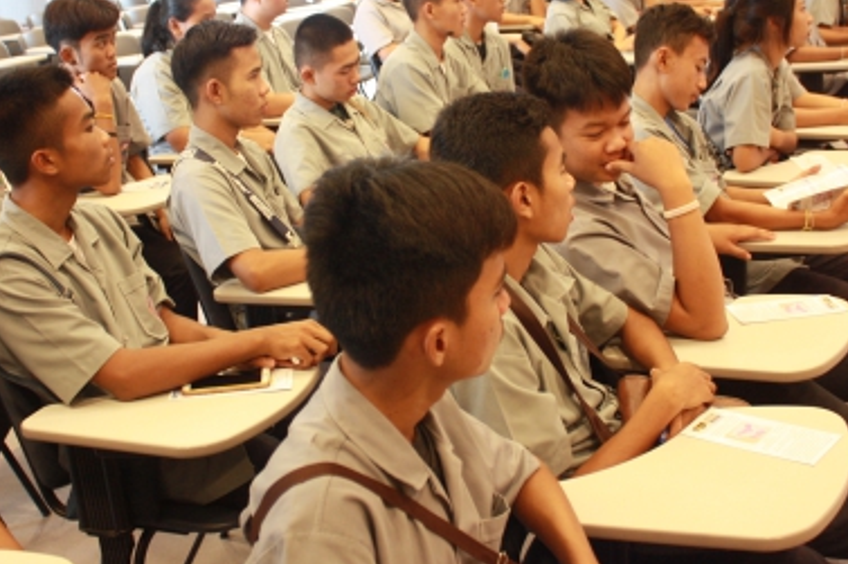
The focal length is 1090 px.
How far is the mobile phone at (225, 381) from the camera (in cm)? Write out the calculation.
Edges: (182, 387), (270, 379)
True size across the view ≈ 16.4 cm
Apparent size = √((270 - 182)² + (387 - 379)²) = 88 px
Depth = focal length × true size / apparent size = 1090 × 16.4 / 88 = 203.1 cm
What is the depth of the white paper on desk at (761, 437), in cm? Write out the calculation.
Edges: (698, 417), (830, 449)
True size across the view ≈ 21.1 cm
Apparent size = √((830 - 698)² + (449 - 417)²) = 136 px
Depth = focal length × true size / apparent size = 1090 × 21.1 / 136 = 169.1 cm
